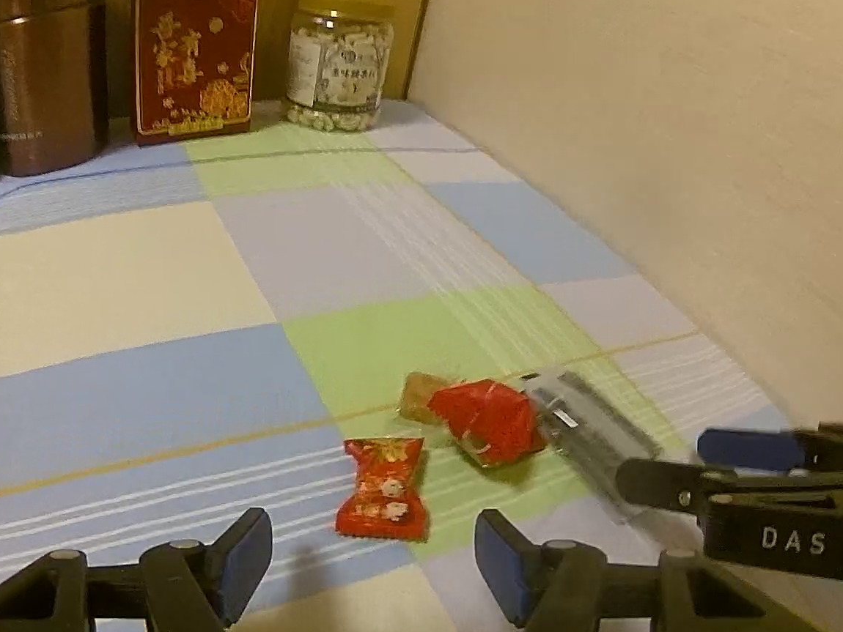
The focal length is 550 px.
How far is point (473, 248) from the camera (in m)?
0.373
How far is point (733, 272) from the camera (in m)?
0.328
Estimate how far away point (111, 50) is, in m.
0.389
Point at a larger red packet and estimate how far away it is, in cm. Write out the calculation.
Location: (490, 421)
Edge pixels: (473, 382), (496, 467)
Size in the image = sqrt((496 - 473)**2 + (467 - 382)**2) = 88 px
Physical size ~ 3.6 cm
Depth = focal length * physical size / size in the image = 550 * 3.6 / 88 = 22.5 cm
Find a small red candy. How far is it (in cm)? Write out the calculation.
Location: (383, 487)
Edge pixels: (381, 539), (387, 436)
Size in the image = sqrt((387 - 381)**2 + (539 - 436)**2) = 103 px
Physical size ~ 4.1 cm
Depth = focal length * physical size / size in the image = 550 * 4.1 / 103 = 21.9 cm
